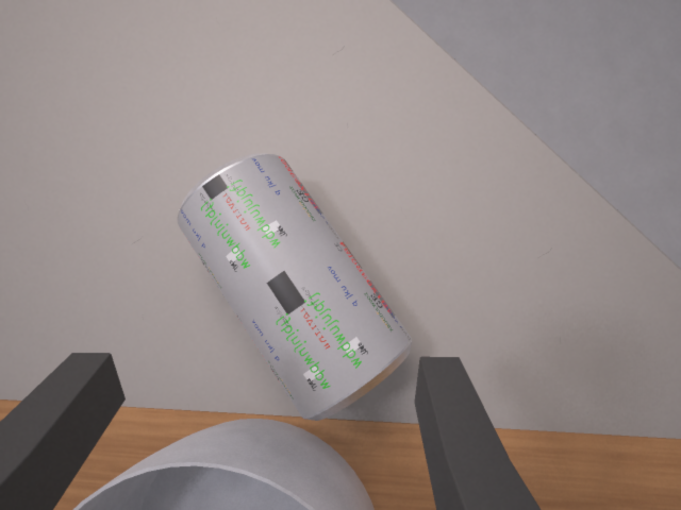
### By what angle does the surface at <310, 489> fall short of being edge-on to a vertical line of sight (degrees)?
1

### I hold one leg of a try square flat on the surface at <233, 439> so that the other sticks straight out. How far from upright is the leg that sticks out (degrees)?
87

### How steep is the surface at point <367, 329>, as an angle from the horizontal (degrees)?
37

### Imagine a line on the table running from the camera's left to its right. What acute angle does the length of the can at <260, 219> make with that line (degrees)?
55

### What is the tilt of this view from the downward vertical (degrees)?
8

